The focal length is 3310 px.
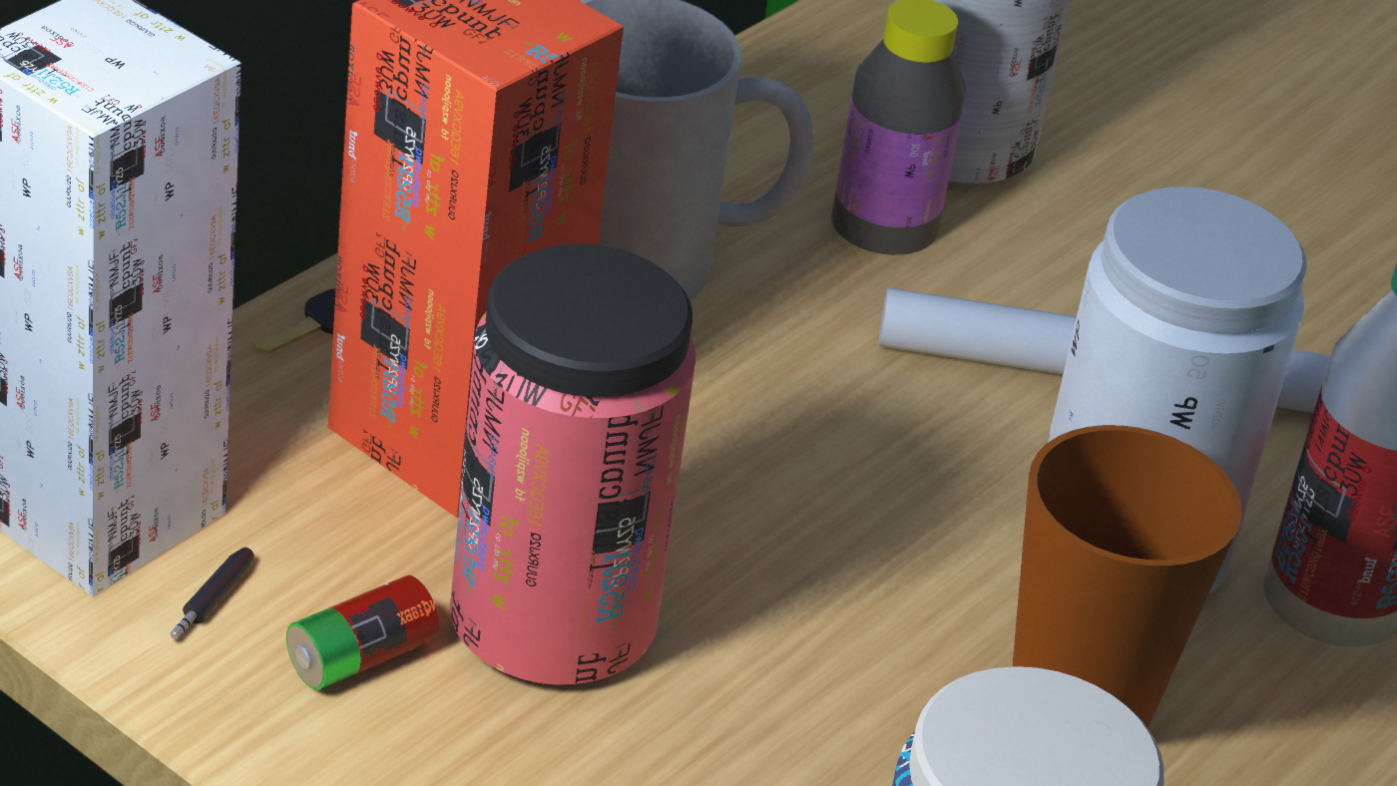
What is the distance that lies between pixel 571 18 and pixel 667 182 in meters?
0.166

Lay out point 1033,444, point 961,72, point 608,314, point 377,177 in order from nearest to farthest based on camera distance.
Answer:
point 608,314
point 377,177
point 1033,444
point 961,72

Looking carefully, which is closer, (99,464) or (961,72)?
(99,464)

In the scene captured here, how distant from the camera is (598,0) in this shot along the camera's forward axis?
54.25 inches

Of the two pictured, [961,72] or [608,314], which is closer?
[608,314]

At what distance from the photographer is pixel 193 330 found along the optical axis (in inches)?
46.82

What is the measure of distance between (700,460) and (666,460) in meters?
0.164

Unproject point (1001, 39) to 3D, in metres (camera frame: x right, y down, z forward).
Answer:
(0.132, -0.154, 1.439)

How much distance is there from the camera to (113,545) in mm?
1214

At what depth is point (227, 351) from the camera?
47.74 inches

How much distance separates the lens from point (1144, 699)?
3.942 feet

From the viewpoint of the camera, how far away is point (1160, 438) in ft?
3.937

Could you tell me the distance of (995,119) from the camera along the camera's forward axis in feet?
4.812

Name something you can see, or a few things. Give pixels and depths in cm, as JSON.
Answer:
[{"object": "jar", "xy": [571, 463], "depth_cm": 113.9}, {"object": "plug", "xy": [215, 589], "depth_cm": 121.9}]

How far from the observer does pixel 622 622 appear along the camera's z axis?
1196mm

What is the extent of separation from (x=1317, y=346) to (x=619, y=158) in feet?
1.056

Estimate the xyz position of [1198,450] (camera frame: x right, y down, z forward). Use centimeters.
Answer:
(18.5, 2.1, 122.6)

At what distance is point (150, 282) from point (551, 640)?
0.192 meters
